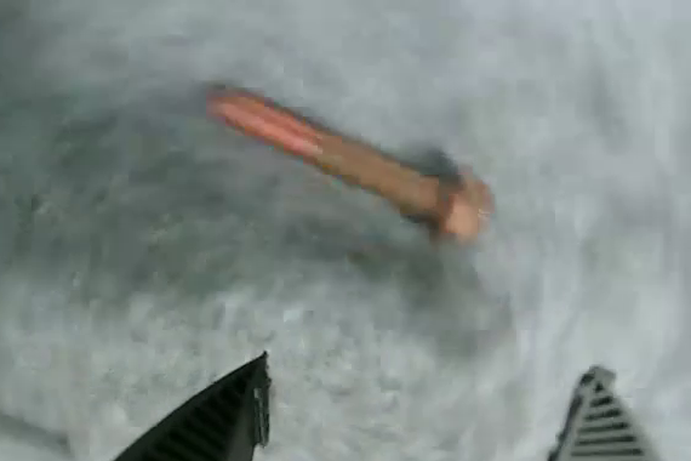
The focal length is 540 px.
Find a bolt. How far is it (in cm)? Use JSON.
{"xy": [347, 160], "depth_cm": 14.7}
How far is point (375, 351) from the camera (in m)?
0.154
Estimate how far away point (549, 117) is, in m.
0.146
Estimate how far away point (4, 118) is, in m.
0.147
